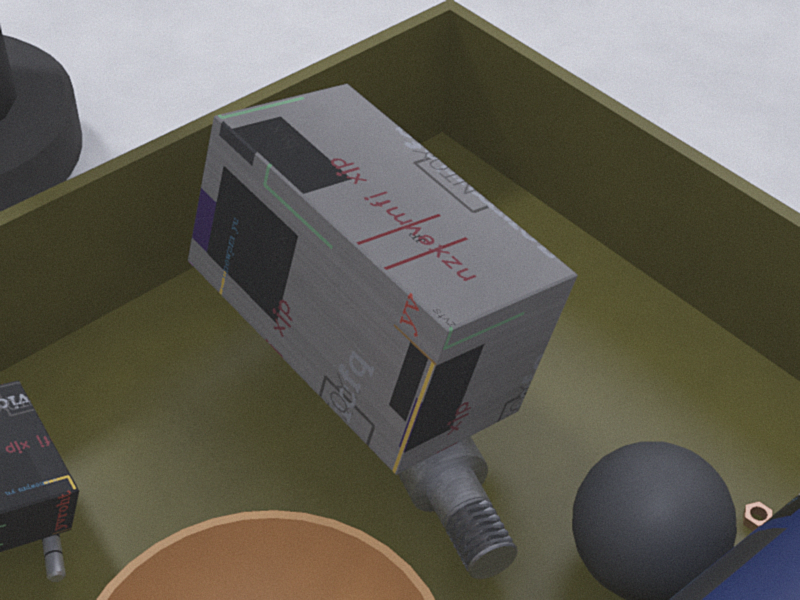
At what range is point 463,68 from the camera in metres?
0.605

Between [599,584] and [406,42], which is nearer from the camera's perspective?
[599,584]

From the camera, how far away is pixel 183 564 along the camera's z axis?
0.424 metres

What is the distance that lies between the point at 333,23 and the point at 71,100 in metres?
0.173

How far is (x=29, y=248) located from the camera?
496 millimetres

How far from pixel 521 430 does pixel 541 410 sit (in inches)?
0.54

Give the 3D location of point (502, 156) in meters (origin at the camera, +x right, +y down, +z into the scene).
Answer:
(0.050, -0.070, 0.615)

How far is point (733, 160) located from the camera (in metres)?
0.638

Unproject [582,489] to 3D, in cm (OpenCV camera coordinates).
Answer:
(6.4, 6.6, 44.2)

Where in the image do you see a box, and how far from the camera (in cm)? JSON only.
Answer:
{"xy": [374, 271], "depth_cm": 42.0}

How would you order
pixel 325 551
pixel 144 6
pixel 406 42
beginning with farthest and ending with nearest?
1. pixel 144 6
2. pixel 406 42
3. pixel 325 551

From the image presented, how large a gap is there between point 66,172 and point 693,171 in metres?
0.293

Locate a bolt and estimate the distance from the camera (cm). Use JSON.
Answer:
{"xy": [462, 507], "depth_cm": 45.2}

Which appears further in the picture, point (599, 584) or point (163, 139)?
point (163, 139)

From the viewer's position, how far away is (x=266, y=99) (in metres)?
0.541

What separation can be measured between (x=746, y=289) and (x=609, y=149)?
0.085m

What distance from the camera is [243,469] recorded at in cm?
49.2

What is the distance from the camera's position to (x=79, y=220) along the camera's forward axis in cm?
50.6

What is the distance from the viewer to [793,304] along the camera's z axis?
513 mm
